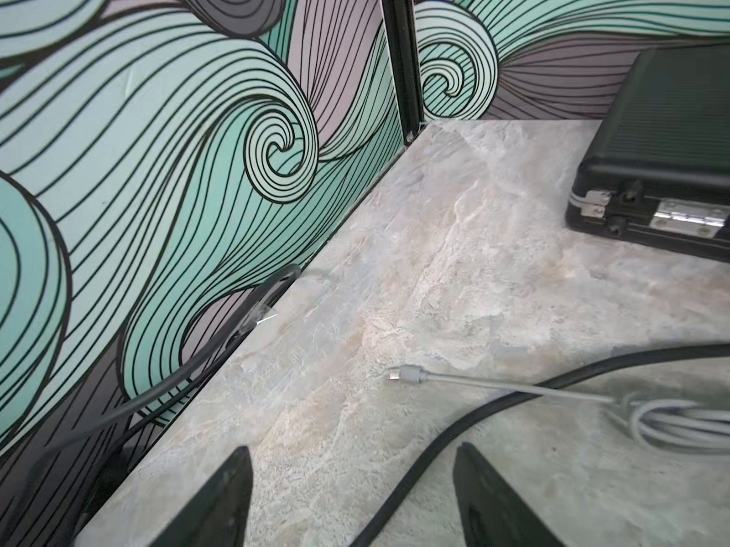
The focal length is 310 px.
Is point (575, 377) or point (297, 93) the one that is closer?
point (575, 377)

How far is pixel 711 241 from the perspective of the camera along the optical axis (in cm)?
21.3

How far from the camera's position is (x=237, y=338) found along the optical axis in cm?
30.8

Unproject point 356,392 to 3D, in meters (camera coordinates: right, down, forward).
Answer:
(-0.007, 0.085, 0.232)

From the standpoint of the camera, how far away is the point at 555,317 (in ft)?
0.759

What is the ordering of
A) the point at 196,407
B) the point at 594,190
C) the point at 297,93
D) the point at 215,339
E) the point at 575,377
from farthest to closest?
the point at 297,93, the point at 215,339, the point at 196,407, the point at 594,190, the point at 575,377

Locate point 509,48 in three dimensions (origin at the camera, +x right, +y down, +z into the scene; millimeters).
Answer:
(188, -275, 414)

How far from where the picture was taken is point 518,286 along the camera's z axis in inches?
10.11

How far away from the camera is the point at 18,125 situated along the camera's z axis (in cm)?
18.1

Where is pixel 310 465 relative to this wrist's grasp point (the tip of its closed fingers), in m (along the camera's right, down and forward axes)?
(-0.034, 0.071, 0.112)

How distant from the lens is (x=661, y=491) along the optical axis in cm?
15.8

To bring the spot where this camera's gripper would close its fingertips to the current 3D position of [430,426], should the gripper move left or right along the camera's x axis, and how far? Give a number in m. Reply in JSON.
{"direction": "right", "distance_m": 0.047}

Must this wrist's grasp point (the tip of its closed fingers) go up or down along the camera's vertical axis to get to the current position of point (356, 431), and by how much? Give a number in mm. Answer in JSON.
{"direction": "down", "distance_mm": 52}

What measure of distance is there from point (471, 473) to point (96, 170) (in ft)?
0.933

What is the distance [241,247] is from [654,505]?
0.350 metres

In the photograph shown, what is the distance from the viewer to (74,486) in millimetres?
238

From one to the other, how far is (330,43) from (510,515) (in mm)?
426

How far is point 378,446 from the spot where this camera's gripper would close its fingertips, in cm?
12.4

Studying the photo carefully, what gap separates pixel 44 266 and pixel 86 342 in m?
0.061

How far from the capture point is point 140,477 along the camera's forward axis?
0.235 m

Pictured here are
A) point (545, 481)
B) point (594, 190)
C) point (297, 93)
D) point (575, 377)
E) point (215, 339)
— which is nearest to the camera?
point (545, 481)

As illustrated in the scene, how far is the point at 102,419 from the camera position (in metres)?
0.238

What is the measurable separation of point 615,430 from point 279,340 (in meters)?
0.249

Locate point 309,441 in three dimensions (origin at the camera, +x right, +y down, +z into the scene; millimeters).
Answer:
(-41, 113, 218)

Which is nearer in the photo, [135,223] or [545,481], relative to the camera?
[545,481]

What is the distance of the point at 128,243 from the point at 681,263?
0.422 meters

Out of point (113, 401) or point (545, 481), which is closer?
point (545, 481)
